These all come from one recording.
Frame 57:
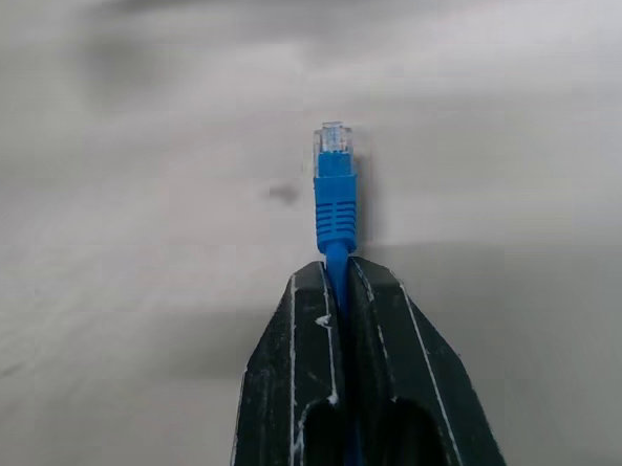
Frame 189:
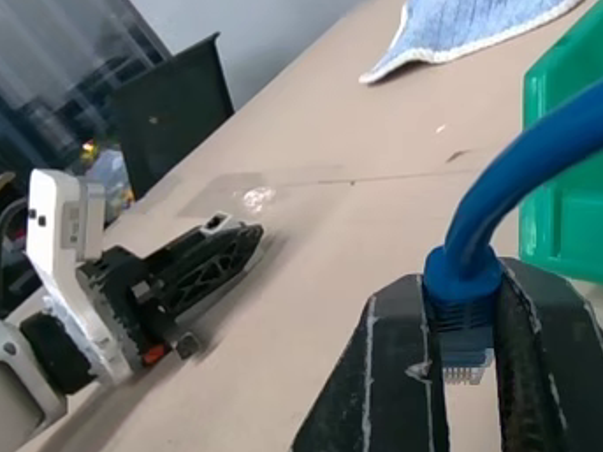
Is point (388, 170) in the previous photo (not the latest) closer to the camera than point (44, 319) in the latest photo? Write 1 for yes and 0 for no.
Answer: 1
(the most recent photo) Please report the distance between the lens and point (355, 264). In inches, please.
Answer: approx. 13.8 inches
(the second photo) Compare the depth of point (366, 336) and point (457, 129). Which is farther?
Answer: point (457, 129)
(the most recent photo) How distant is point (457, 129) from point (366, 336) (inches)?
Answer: approx. 13.4 inches
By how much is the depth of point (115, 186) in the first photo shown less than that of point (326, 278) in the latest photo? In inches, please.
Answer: 9.5 inches
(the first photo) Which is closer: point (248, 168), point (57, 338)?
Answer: point (57, 338)
